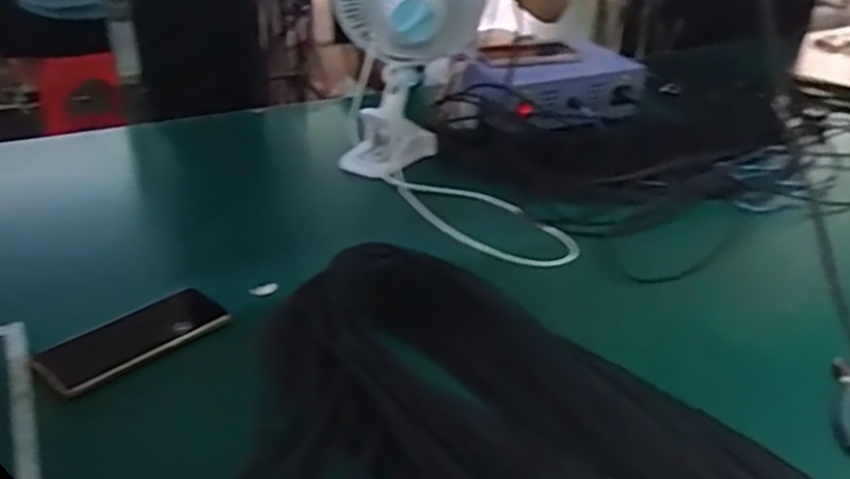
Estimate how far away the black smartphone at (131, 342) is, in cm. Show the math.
Opposite edges: (44, 379), (219, 303)
True size across the line of sight: about 17.7 cm
Size in pixels = sqrt((219 - 44)^2 + (379 - 303)^2) = 191 px
Focal length: about 760 px
Depth = focal length * true size / size in pixels = 760 * 17.7 / 191 = 70.4 cm
